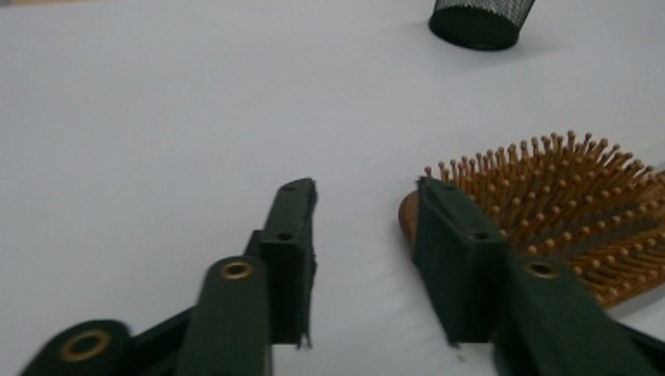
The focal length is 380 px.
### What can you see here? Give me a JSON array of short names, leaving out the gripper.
["hairbrush", "dark mesh container", "white surface"]

### So how far away from us is the cup seen at (482, 9) in this picture?
around 0.309 meters

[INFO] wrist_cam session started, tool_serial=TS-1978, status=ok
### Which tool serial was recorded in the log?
TS-1978

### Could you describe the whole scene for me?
Two dark gripper fingers reach in from the bottom over a plain white surface. A brown hairbrush with its pins facing up lies on the right, partly behind one finger. The bottom of a dark mesh container shows at the top edge.

### From the camera, how far is the brush seen at (565, 205)?
around 0.176 meters

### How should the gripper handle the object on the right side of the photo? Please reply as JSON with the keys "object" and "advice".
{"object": "brown hairbrush", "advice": "Grip it gently by its solid edges or handle and avoid pressing on the pins, which could bend."}

